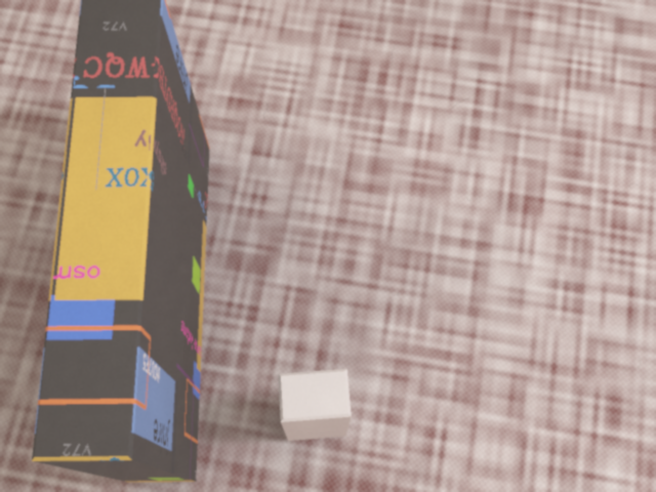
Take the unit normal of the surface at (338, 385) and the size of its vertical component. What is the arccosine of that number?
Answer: 0 degrees
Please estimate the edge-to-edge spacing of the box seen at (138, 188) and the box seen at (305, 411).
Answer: 3.1 centimeters
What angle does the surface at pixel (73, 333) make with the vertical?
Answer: 90 degrees
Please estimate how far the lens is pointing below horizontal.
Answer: 71 degrees
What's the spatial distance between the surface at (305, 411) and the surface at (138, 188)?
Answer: 7.9 centimeters
